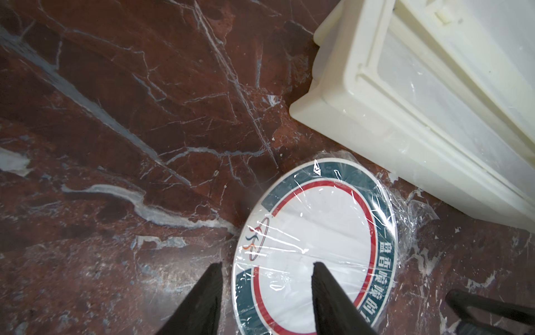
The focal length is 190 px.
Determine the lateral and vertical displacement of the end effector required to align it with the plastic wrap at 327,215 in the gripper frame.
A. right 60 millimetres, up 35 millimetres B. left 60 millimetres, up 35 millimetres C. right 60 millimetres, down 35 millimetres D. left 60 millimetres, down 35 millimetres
C
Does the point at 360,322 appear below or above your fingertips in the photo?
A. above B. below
B
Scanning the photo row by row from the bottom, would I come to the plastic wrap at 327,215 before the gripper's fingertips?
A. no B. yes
A
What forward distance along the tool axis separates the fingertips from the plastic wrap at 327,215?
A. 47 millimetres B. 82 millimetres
B
